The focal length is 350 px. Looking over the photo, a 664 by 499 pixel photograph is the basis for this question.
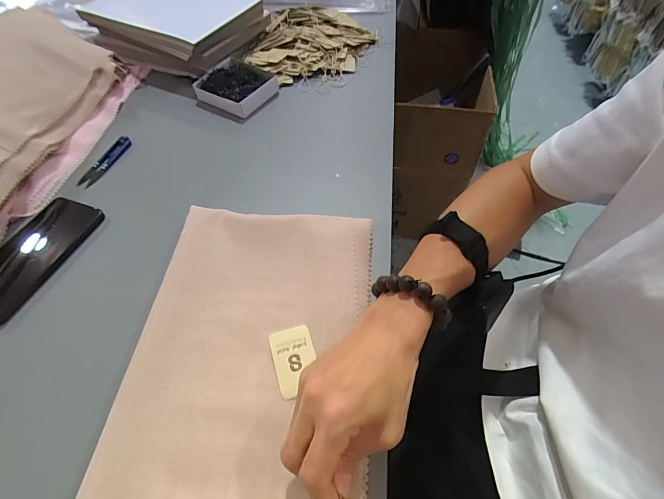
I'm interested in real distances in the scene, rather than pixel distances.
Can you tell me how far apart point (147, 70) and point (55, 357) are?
52.5cm

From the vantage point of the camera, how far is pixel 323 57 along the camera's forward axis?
0.65 m

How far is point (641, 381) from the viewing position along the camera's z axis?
26.6 centimetres

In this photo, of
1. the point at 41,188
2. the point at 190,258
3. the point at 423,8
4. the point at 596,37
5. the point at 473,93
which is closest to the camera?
the point at 190,258

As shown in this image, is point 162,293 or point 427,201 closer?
point 162,293

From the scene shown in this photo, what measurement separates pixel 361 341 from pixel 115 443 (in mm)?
214

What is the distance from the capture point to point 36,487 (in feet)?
1.10

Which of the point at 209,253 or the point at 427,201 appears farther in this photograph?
the point at 427,201

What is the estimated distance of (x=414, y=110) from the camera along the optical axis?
2.897 feet

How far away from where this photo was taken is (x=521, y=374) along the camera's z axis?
0.38 m

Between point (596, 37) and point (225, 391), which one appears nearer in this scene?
point (225, 391)

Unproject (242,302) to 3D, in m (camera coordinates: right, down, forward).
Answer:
(-0.094, 0.056, 0.373)

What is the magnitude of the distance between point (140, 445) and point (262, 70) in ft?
1.89

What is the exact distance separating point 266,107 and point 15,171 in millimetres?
354

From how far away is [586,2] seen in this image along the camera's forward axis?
1.85 metres

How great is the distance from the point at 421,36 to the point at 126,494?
4.055 feet

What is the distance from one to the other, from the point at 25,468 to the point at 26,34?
0.58 meters

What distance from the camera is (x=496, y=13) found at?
1054 mm

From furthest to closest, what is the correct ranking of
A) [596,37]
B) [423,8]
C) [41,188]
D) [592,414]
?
[596,37]
[423,8]
[41,188]
[592,414]

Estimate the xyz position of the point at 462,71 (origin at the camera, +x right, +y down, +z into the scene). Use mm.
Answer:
(453, -614, 1227)

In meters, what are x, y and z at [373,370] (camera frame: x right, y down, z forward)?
(0.030, 0.087, 0.256)

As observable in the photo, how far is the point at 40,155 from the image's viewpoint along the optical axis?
1.530 feet

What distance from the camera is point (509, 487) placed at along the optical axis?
0.36m
